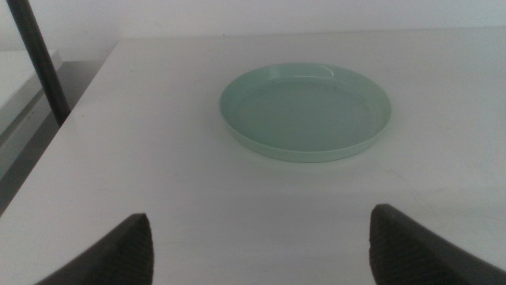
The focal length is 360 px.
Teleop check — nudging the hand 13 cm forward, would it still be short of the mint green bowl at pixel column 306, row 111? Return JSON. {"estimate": true}
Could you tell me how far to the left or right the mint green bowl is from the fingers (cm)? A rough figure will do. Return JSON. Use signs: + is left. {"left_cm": -6}
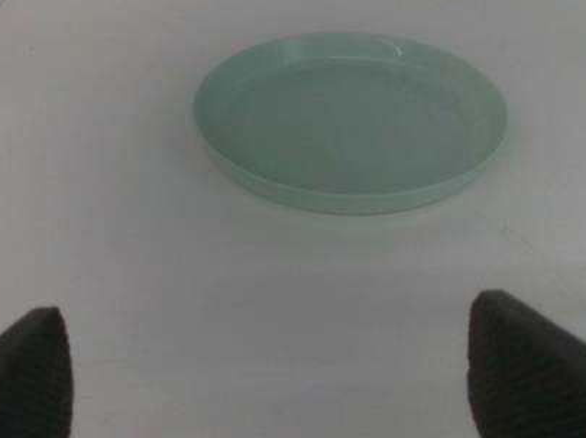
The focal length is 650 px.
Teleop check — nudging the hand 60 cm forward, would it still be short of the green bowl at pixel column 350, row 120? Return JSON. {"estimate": false}
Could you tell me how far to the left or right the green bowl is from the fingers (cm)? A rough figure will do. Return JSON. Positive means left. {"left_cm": -6}
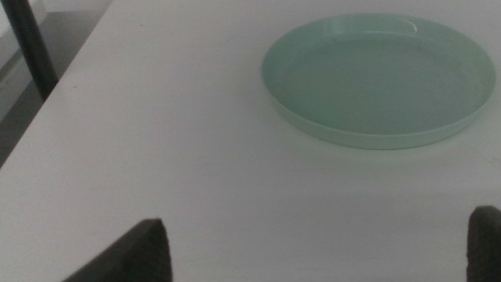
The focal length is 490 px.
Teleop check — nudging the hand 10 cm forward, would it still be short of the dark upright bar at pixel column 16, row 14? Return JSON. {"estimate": true}
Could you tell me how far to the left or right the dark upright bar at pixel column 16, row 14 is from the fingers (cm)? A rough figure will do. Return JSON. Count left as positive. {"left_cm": 23}
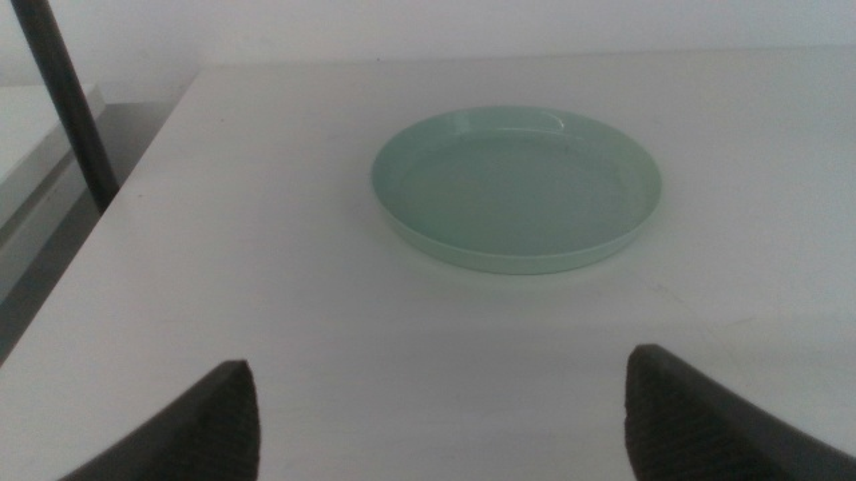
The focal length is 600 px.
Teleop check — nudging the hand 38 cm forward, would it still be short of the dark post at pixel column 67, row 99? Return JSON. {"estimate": false}
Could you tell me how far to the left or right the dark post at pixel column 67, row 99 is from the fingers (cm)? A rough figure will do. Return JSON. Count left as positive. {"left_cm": 23}
